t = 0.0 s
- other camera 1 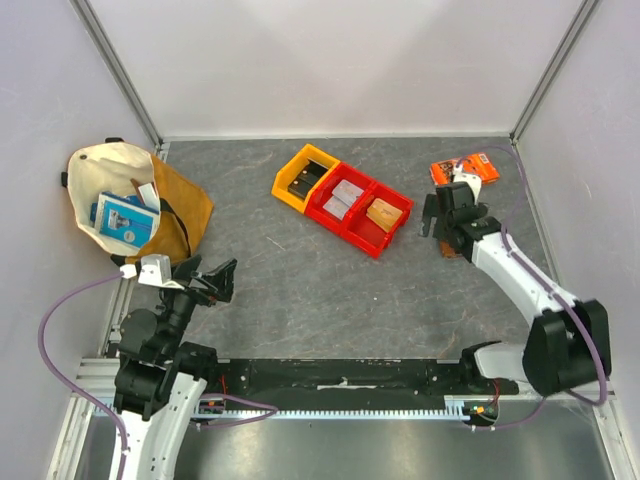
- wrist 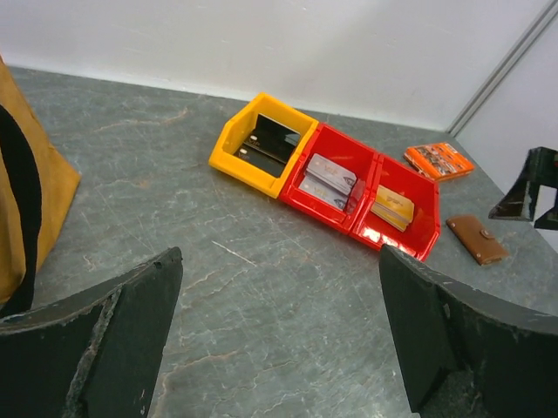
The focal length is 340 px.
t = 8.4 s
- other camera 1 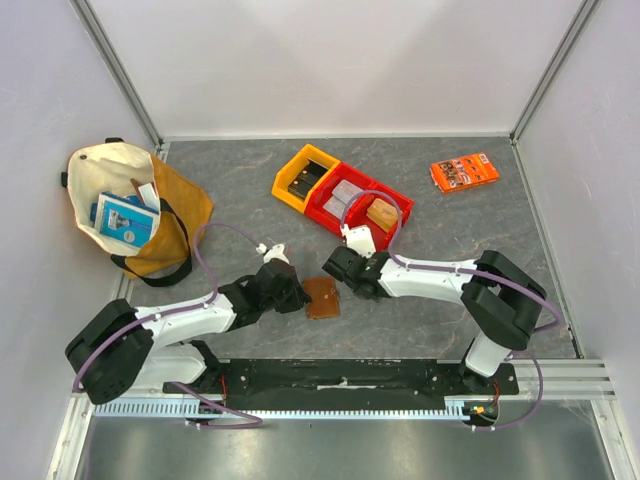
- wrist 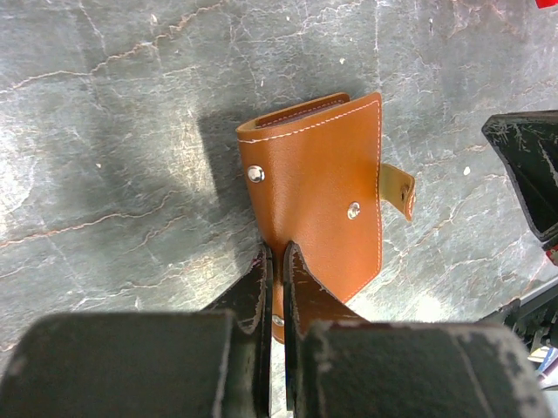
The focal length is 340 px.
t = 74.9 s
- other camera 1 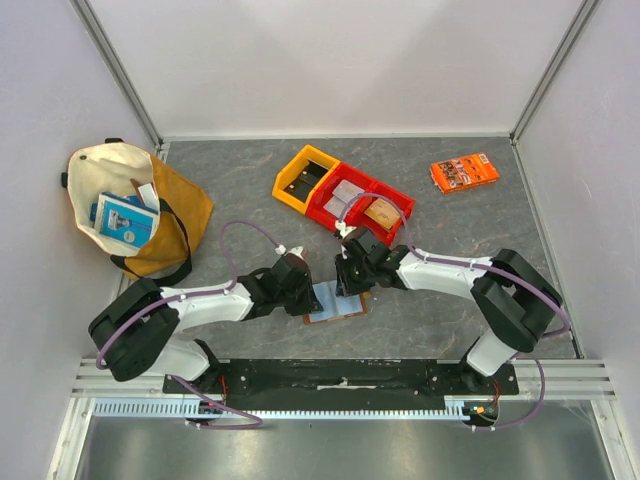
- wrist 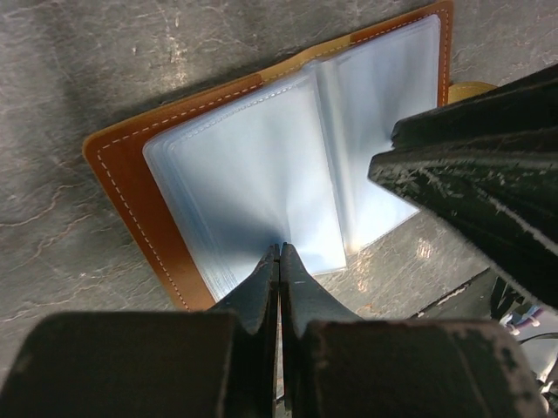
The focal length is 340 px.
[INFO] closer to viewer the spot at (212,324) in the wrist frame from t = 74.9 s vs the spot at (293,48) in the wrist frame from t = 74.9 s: The spot at (212,324) in the wrist frame from t = 74.9 s
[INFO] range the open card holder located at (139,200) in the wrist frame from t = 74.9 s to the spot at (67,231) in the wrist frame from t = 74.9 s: 0.024 m
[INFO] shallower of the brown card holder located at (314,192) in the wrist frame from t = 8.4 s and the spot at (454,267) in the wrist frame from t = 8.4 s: The brown card holder located at (314,192) in the wrist frame from t = 8.4 s
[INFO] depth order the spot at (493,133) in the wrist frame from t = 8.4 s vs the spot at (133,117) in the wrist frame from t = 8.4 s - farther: The spot at (493,133) in the wrist frame from t = 8.4 s
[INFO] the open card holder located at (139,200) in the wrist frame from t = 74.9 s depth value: 0.111 m
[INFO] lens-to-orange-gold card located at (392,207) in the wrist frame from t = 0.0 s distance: 0.605 m
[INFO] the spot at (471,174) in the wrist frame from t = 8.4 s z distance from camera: 0.246 m
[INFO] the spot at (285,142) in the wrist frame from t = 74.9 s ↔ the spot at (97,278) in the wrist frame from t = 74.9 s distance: 0.083 m
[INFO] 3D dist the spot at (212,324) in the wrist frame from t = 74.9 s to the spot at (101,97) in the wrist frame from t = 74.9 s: 0.089 m
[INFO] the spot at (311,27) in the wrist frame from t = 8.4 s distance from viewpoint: 0.150 m
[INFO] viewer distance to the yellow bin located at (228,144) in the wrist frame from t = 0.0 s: 0.545 m
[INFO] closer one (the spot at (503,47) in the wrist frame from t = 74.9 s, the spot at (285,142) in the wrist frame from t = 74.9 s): The spot at (285,142) in the wrist frame from t = 74.9 s
